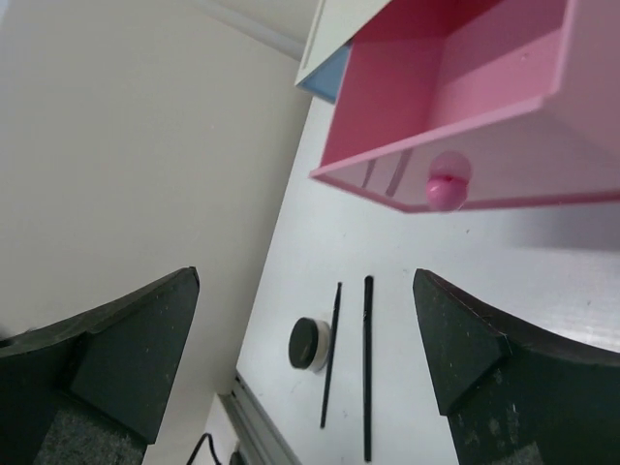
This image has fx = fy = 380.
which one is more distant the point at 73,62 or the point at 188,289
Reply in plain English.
The point at 73,62 lies farther out.
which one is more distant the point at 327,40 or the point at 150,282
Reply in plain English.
The point at 150,282 lies farther out.
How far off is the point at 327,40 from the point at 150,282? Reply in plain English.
My estimate is 61.0 cm.
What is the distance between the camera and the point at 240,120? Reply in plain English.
80.0 cm, roughly.
